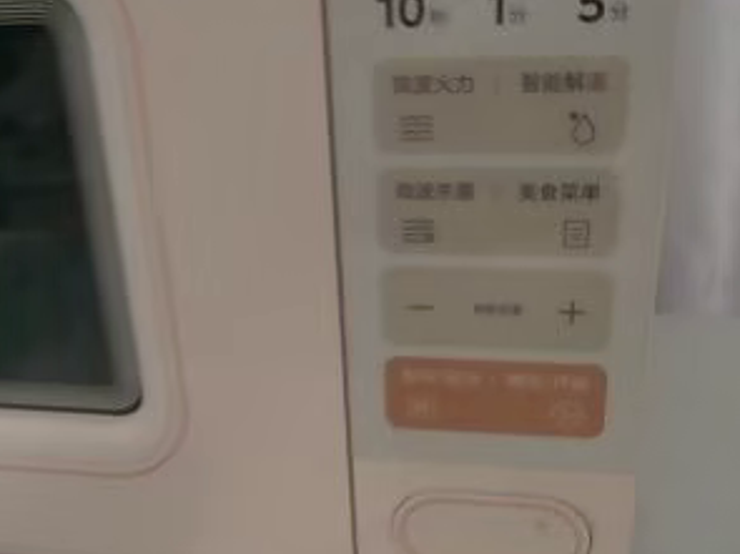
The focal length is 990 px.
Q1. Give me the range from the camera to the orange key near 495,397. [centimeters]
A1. 26.8 cm

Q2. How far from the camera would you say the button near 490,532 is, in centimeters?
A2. 28.7 cm

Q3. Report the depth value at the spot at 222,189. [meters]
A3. 0.257 m

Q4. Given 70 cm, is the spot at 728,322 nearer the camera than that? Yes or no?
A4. yes

